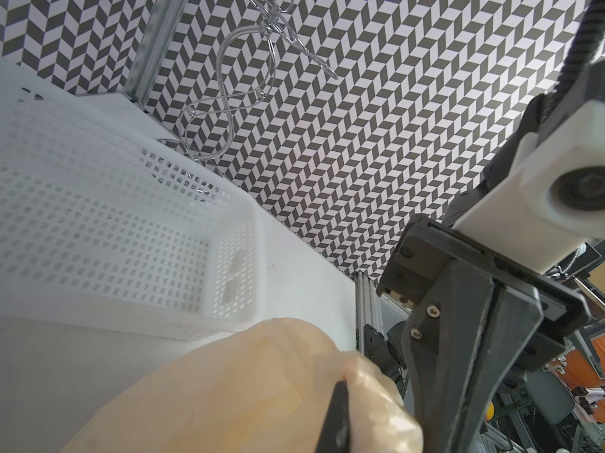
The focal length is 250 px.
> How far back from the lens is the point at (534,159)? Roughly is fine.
around 9cm
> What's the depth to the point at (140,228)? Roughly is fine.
around 44cm
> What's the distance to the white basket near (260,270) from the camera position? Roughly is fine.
around 39cm
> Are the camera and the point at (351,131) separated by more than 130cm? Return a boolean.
false
